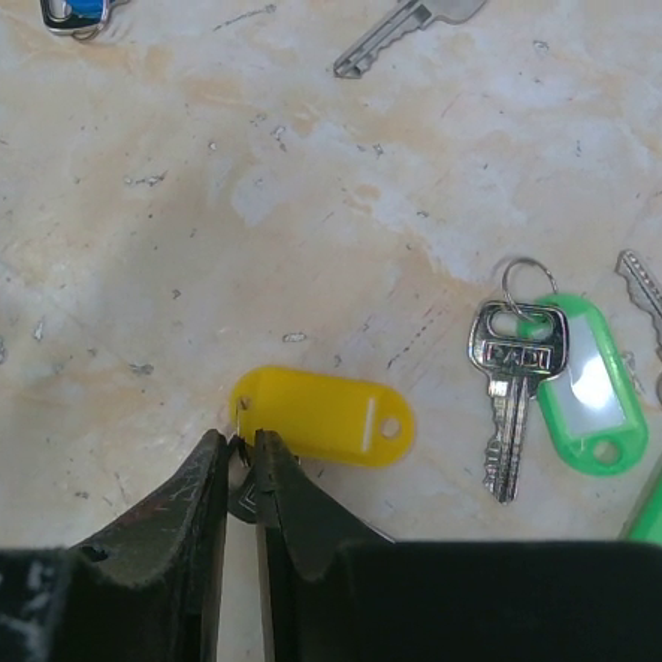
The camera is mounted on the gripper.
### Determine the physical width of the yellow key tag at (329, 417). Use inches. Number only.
0.8

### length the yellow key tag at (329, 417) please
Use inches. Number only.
2.0

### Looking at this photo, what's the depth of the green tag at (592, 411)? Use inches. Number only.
5.9

